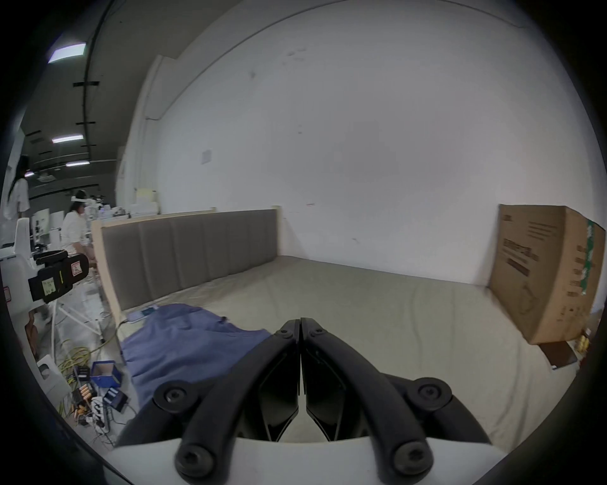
Q1. How far is the spot at pixel (458, 201) from where the picture was taken? Roughly is fine. Tell me briefly.
A1. Looks like 30 inches.

Q2. Does the spot at pixel (400, 162) fall at a range of less than 20 inches from the camera?
A2. no

Q3. Of the spot at pixel (272, 176) and the spot at pixel (407, 147), which one is farther from the camera? Answer in a sentence.
A3. It would be the spot at pixel (272, 176).

Q4. Would you say the spot at pixel (193, 289) lies more than 50 inches from where the camera is?
A4. no

Q5. Where along the depth axis is the spot at pixel (272, 211), counting from the camera? Roughly is fine. Tell me briefly.
A5. 49 inches, roughly.

Q6. How far into the scene is the spot at pixel (379, 168), counting from the camera? Roughly is fine. Answer in a sentence.
A6. The spot at pixel (379, 168) sits about 38 inches away.

Q7. Please compute the straight-line distance between the spot at pixel (272, 211) and the spot at pixel (407, 147). Roughly is fine. Tell me briefly.
A7. 39 inches or so.

Q8. Compute the norm of the vector from the spot at pixel (379, 168) to the spot at pixel (400, 162). Roughly is fine. Tell me briefly.
A8. Looks like 5 inches.

